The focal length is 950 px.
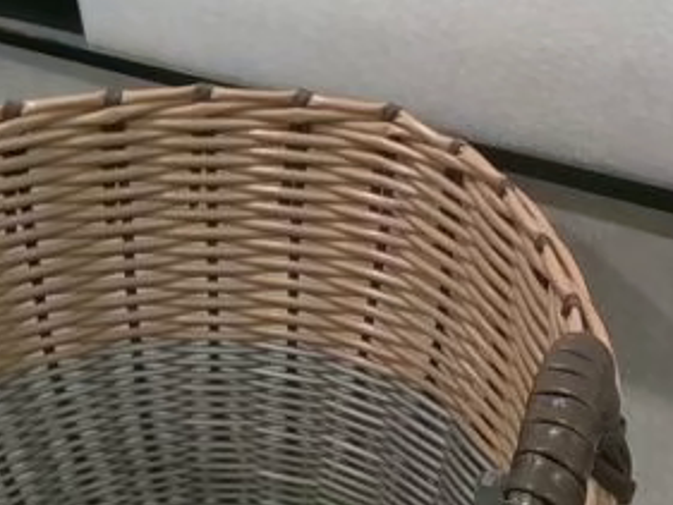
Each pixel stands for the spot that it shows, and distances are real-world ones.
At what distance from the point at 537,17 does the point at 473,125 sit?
0.221 feet

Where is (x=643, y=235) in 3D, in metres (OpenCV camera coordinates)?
(0.148, -0.008, 0.444)

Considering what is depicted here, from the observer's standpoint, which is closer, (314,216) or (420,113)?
(314,216)

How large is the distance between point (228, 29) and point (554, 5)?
8.54 inches

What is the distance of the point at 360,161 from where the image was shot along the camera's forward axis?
14.93 inches

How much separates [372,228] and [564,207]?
13.1 cm

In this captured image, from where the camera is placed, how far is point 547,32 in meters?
0.414

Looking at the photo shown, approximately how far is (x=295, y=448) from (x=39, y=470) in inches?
4.37

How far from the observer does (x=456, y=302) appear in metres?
0.363

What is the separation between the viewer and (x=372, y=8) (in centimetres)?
47.7

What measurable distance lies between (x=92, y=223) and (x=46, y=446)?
0.105 metres

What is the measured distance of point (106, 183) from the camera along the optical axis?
0.390 meters

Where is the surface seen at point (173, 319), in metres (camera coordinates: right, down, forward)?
(-0.069, 0.029, 0.423)

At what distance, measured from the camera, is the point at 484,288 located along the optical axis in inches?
13.57

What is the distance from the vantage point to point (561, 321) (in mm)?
280

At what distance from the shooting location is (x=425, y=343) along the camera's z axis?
1.252 ft

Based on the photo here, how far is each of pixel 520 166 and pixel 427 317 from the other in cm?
10.7

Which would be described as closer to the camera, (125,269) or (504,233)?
(504,233)

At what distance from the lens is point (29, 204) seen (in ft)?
1.257

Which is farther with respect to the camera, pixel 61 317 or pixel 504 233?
pixel 61 317

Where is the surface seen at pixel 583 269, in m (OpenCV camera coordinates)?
(0.127, 0.009, 0.475)
